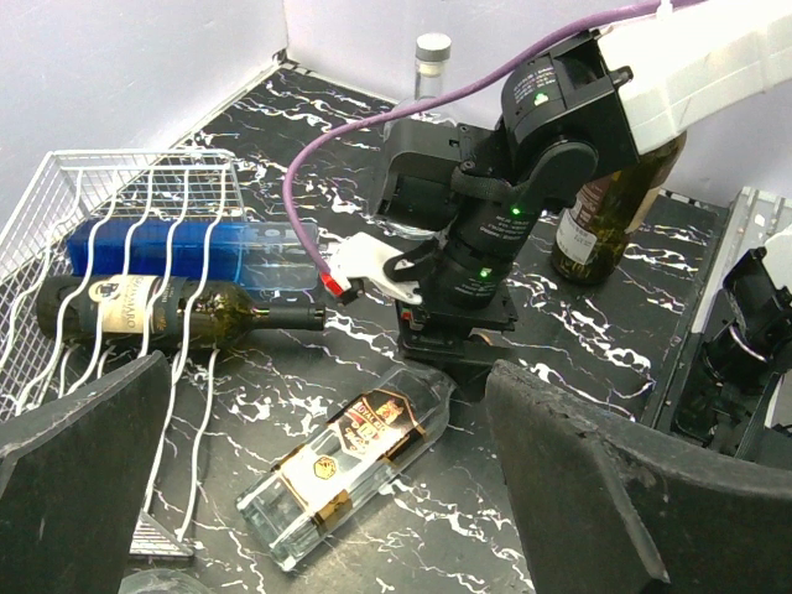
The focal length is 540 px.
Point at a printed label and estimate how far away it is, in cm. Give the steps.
Location: (120, 293)
Opposite edges: (121, 332), (123, 274)
Span in the image = √((123 − 121)² + (332 − 274)²) = 58 px
True span ≈ 6.0 cm
Distance = focal length × true span ÷ span in the image = 540 × 6.0 ÷ 58 = 55.9 cm
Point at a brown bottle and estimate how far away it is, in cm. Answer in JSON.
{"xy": [598, 225], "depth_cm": 54.4}
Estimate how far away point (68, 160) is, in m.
0.70
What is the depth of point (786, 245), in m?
0.41
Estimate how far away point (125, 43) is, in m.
0.70
